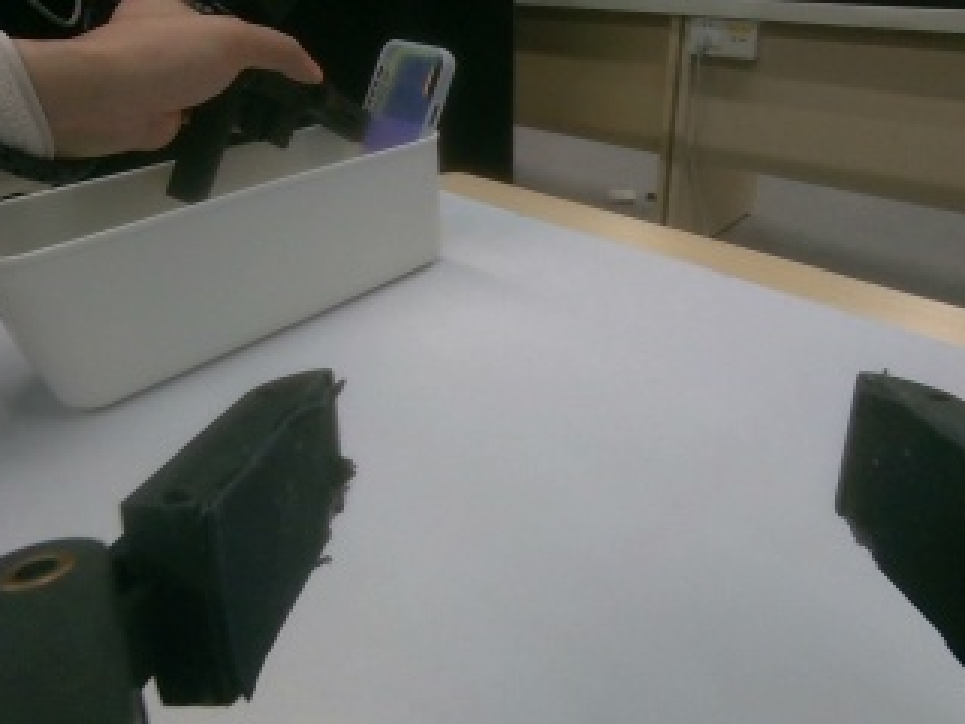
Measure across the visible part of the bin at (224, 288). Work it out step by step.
Real size ≈ 26.1 cm
Edge pixels: (3, 320), (436, 152)
Size in pixels = sqrt((436 - 3)^2 + (320 - 152)^2) = 464 px
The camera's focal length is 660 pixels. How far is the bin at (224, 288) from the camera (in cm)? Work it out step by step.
Distance = focal length * real size / size in pixels = 660 * 26.1 / 464 = 37.1 cm
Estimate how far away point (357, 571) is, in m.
0.260
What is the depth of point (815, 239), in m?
2.114
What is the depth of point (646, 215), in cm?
223.6
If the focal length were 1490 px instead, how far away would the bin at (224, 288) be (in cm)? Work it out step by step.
Distance = focal length * real size / size in pixels = 1490 * 26.1 / 464 = 83.8 cm
